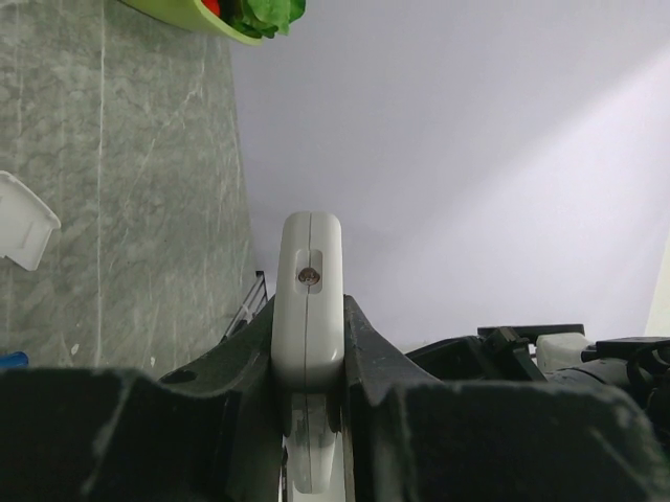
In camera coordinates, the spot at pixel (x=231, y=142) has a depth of 67.2 centimetres.
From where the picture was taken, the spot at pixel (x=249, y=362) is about 8.5 centimetres away.
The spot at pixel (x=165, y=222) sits 40.9 centimetres from the camera.
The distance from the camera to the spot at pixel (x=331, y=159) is 76.7 centimetres.
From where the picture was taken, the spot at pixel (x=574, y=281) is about 87.8 centimetres away.
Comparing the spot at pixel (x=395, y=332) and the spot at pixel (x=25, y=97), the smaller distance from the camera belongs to the spot at pixel (x=25, y=97).
